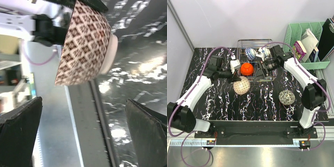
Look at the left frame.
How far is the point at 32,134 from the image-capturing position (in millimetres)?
125

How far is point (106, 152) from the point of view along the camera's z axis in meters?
0.427

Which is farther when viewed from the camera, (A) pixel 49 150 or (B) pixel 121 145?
(A) pixel 49 150

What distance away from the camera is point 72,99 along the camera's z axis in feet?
1.801

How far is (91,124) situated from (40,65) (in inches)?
17.78

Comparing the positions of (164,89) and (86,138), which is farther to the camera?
(86,138)

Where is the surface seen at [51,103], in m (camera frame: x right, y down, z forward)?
(-0.145, 0.089, 0.684)

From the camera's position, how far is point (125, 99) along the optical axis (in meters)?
0.380

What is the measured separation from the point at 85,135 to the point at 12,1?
2.218 ft

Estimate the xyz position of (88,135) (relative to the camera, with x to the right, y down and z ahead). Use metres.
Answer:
(0.017, 0.165, 0.482)

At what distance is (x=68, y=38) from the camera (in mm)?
145

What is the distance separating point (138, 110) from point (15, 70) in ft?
9.921

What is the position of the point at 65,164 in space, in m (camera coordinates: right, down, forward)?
(-0.070, 0.315, 0.590)

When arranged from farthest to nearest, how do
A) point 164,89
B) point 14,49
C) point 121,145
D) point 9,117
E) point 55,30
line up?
point 14,49, point 55,30, point 121,145, point 164,89, point 9,117

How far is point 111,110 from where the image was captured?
41.5 centimetres

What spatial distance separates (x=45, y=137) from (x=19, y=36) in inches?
19.10

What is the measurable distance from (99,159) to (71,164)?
6.47 inches

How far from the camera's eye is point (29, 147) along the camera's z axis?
11.9 cm

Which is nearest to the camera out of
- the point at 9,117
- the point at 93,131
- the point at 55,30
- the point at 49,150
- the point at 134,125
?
the point at 9,117

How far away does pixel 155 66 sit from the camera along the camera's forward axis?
32.3 cm

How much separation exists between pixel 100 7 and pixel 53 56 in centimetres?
52.7

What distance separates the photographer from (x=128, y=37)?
37.3 centimetres

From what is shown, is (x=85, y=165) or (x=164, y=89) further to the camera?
(x=85, y=165)
